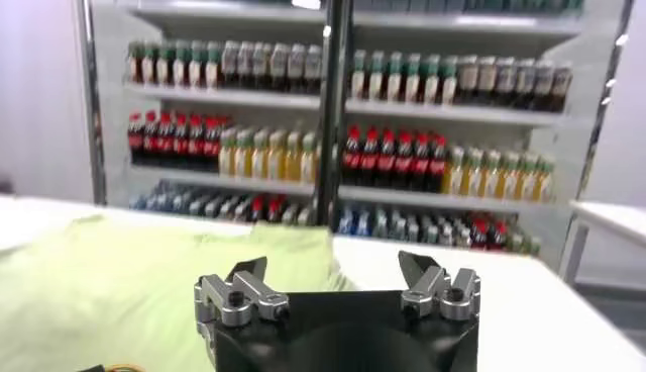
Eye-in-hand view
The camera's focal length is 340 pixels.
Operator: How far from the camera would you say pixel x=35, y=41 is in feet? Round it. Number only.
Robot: 7
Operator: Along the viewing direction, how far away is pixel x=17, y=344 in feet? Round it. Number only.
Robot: 1
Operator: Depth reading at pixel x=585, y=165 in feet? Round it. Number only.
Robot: 4
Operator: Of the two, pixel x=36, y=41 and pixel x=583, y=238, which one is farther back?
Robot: pixel x=36, y=41
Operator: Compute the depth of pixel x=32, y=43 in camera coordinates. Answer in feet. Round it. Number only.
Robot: 7
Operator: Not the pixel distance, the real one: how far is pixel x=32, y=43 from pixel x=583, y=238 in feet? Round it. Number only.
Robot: 10
